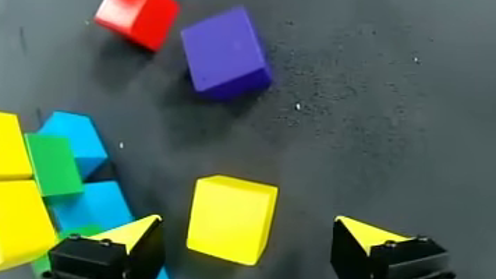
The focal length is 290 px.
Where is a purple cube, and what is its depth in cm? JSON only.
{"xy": [226, 52], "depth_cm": 12.1}
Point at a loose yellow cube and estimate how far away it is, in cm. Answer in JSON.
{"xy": [231, 219], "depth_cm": 11.1}
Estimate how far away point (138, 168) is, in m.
0.15
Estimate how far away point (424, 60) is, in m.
0.13
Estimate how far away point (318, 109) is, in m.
0.14
